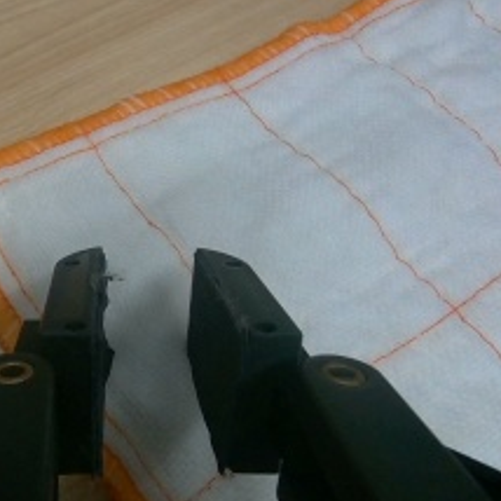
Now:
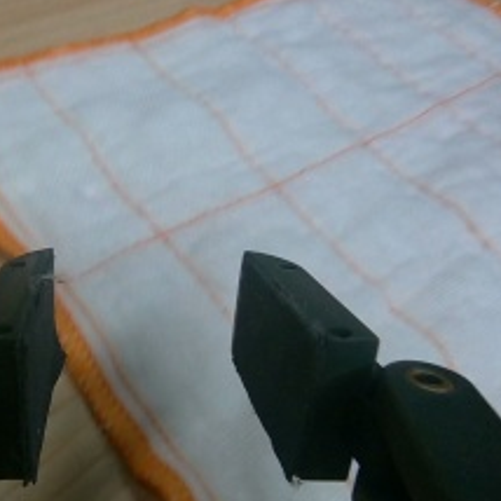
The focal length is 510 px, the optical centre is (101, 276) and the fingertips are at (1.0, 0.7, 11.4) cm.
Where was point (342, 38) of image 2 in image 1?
out of view
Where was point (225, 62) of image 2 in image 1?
[358, 106]
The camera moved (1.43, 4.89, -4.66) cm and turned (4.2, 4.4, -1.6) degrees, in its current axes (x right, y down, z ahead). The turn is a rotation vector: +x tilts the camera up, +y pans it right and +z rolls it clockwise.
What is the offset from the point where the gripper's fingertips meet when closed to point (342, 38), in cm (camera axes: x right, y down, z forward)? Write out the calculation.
Match in image 1: out of view, so can't triangulate
Depth ≈ 21.9 cm
Right of the camera ≈ 10.5 cm
Down from the camera ≈ -10.3 cm
Offset = (right, down, depth) - fingertips = (10.5, -10.3, 21.9) - (1.0, 0.7, 11.4) = (9.5, -11.0, 10.5) cm
Between the fingers? no
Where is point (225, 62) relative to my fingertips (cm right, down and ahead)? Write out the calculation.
Match in image 1: (358, 106)
Lens distortion: small
Without the rotation = (358, 106) rotated by (-4.2, -4.4, 1.6) degrees = (310, 158)
Disparity in y = 158 - 62 = 96 px
Pixels from centre = 158 - 276 = -118 px
Depth = (focal length * move down - pixels from centre * move ahead) / disparity = (510 * 4.89 - (-118) * (-4.66)) / 96 = (2493.9 - 549.88) / 96 = 1944.02 / 96 = 20.3 cm
Right of the camera ≈ 5.0 cm
Down from the camera ≈ -8.6 cm
Offset = (right, down, depth) - fingertips = (5.0, -8.6, 20.3) - (1.0, 0.7, 11.4) = (4.0, -9.3, 8.9) cm
Between the fingers? no
